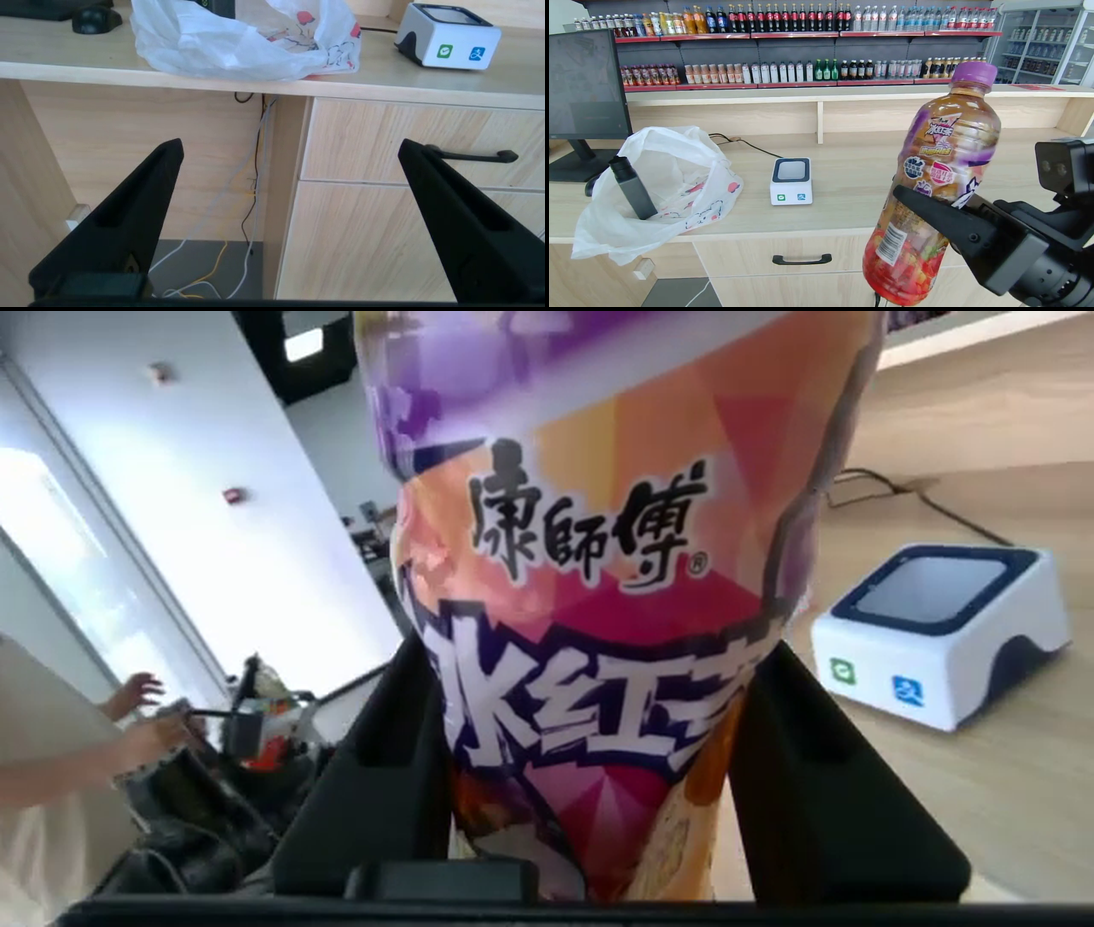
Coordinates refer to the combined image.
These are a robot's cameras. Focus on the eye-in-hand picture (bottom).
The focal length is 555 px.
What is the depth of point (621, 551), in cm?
6.1
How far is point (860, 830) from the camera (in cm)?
6.8
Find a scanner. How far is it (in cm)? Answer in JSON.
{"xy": [932, 637], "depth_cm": 31.3}
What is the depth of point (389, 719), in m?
0.088
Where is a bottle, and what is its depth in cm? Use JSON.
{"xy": [597, 604], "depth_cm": 6.4}
